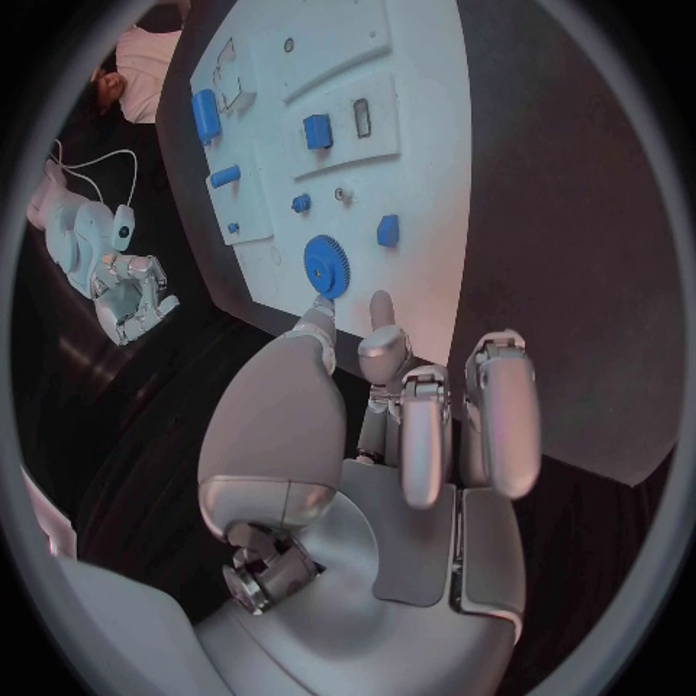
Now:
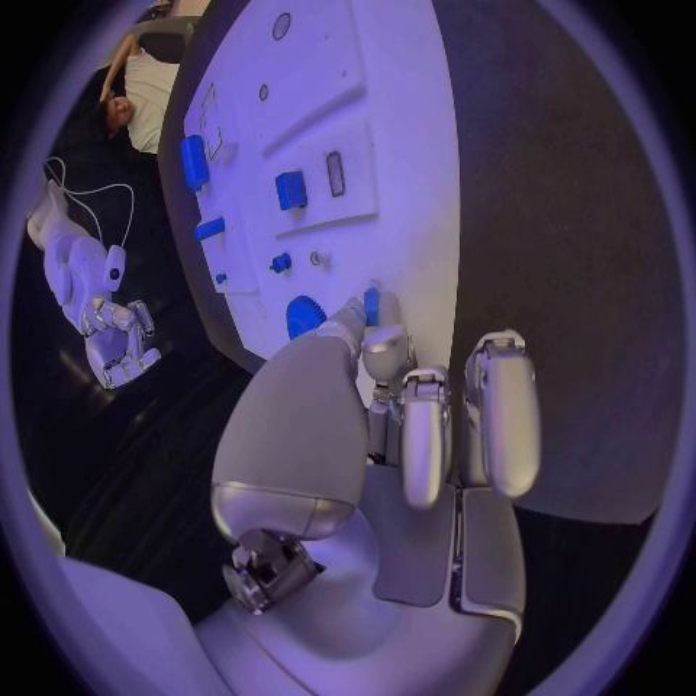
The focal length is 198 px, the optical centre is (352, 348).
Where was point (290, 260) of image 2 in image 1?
[310, 200]
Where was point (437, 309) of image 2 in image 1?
[451, 241]
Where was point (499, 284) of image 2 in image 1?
[506, 221]
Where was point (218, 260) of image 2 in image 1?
[229, 210]
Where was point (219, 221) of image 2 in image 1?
[234, 168]
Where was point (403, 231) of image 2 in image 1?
[423, 170]
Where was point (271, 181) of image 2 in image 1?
[296, 125]
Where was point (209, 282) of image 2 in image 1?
[217, 235]
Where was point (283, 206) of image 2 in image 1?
[310, 146]
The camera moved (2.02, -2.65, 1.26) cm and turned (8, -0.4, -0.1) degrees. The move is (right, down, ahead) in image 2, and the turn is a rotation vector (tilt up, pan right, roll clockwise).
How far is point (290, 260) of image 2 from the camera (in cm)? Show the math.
In image 1: (310, 200)
Lens distortion: too large to triangulate
Depth by eye ≈ 19.0 cm
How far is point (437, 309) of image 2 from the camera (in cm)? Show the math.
In image 1: (451, 241)
Lens distortion: too large to triangulate
Depth by eye ≈ 13.6 cm
